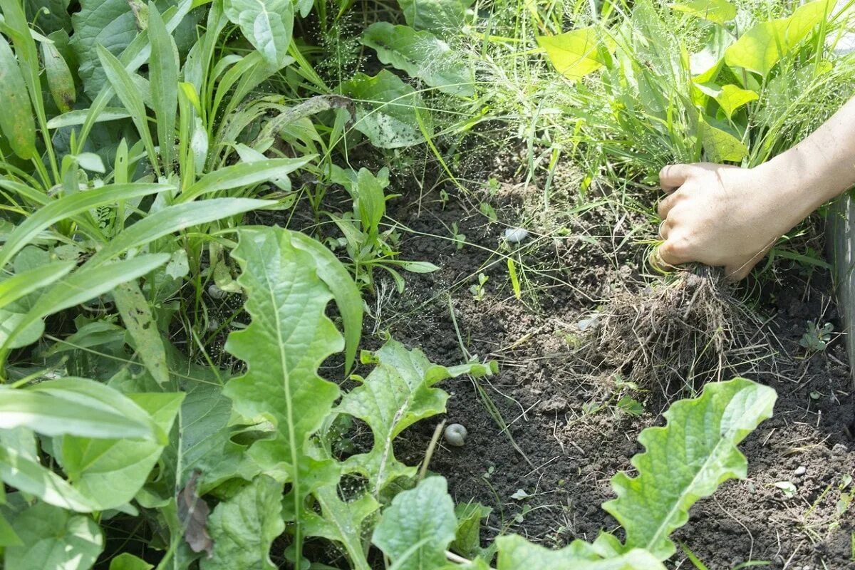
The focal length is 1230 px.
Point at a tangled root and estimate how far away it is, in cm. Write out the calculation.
Location: (677, 334)
Endpoints: (581, 344), (761, 327)
Size in pixels = sqrt((761 - 581)^2 + (344 - 327)^2) = 181 px
Actual size: about 13.3 cm
Depth = focal length * actual size / size in pixels = 1230 * 13.3 / 181 = 90.4 cm
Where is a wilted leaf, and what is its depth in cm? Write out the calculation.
Location: (195, 519)
Endpoints: (189, 478), (208, 557)
Size in pixels = sqrt((208 - 189)^2 + (557 - 478)^2) = 81 px
Actual size: about 5.0 cm
Depth = focal length * actual size / size in pixels = 1230 * 5.0 / 81 = 75.9 cm
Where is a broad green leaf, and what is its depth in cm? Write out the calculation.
Location: (285, 358)
Endpoints: (272, 227), (298, 556)
Size in pixels = sqrt((298 - 272)^2 + (556 - 227)^2) = 330 px
Actual size: about 20.5 cm
Depth = focal length * actual size / size in pixels = 1230 * 20.5 / 330 = 76.4 cm
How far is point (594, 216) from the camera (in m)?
0.988
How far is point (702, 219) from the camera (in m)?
0.901
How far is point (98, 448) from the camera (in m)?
0.698
